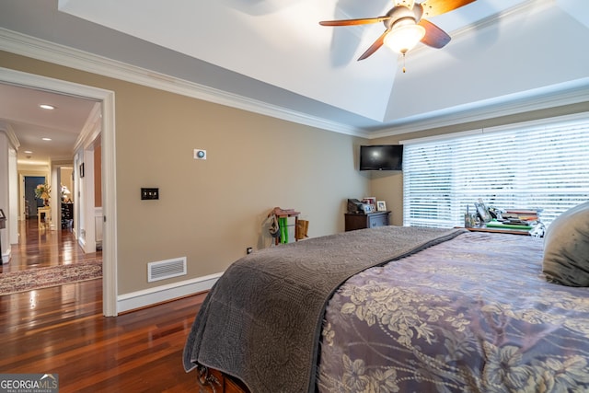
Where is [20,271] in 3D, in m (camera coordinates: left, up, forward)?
(3.96, -1.09, 3.79)

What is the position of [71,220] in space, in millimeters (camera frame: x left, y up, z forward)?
(7349, -788, 8625)

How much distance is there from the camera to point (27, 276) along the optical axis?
11.8 feet

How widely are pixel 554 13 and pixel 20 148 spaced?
10.3m

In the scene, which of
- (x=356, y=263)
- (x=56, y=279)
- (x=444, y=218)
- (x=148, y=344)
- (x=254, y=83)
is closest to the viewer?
(x=356, y=263)

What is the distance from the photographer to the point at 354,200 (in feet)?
15.8

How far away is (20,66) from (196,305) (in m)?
2.55

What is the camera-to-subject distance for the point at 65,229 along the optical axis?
8.23 metres

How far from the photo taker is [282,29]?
8.30 feet

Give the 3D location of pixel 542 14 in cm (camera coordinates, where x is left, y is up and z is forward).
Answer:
(-239, 176, 253)

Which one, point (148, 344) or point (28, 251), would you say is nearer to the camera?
point (148, 344)

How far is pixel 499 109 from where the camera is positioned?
12.1 feet

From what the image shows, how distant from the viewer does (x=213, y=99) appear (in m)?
3.14

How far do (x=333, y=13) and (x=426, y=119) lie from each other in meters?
2.47

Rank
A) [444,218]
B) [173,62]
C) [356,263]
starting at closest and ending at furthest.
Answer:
[356,263], [173,62], [444,218]

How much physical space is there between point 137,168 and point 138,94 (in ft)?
2.46

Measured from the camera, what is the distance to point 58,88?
7.32 ft

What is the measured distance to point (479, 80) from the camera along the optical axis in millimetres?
3240

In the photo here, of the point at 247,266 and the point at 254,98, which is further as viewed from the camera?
the point at 254,98

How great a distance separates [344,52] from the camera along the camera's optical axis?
9.95ft

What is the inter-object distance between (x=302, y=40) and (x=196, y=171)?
1819 millimetres

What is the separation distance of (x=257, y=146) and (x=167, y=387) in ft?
8.82

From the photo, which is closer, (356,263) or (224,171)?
(356,263)
